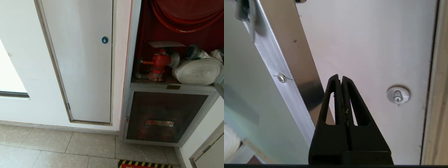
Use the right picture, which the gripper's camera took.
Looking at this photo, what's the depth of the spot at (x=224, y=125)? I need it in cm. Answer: ~60.4 cm
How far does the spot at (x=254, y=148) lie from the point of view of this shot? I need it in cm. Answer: ~65.5 cm
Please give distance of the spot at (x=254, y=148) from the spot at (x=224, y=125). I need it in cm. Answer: ~16.2 cm
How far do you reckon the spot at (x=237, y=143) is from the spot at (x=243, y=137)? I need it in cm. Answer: ~4.1 cm
